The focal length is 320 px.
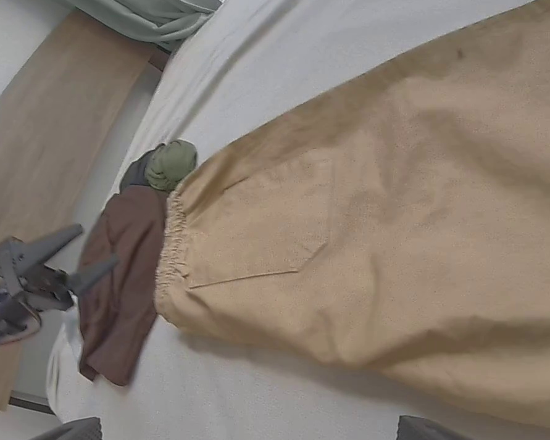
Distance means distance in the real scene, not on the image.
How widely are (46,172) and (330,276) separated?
1019mm

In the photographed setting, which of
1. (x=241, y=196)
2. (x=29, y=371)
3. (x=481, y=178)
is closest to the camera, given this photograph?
(x=481, y=178)

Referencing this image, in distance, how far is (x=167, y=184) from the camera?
541 mm

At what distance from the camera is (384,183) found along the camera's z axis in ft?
0.751

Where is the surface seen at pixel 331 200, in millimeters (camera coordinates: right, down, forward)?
(42, -15, 242)

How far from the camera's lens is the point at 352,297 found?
190mm

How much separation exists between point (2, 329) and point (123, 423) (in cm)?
19.8

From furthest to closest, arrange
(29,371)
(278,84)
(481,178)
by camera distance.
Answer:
1. (29,371)
2. (278,84)
3. (481,178)

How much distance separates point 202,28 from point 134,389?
125.7cm

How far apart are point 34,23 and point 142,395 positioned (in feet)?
4.622

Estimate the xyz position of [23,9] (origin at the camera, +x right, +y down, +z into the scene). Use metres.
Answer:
(-0.960, -0.875, 0.933)

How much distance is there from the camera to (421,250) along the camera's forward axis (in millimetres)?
182

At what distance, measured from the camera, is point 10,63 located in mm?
871

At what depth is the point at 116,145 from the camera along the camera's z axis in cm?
107.0

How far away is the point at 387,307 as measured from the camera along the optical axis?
0.558 ft

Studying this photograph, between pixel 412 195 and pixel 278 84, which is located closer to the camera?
pixel 412 195

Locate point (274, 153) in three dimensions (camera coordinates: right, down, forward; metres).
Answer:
(0.000, -0.066, 0.316)

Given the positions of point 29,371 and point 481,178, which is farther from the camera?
point 29,371

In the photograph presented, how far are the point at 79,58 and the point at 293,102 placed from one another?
1.106 m

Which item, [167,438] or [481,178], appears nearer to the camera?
[481,178]

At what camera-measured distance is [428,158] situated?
0.701 feet

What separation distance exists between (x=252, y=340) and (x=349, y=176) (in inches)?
5.81

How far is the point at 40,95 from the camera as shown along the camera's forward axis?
35.67 inches
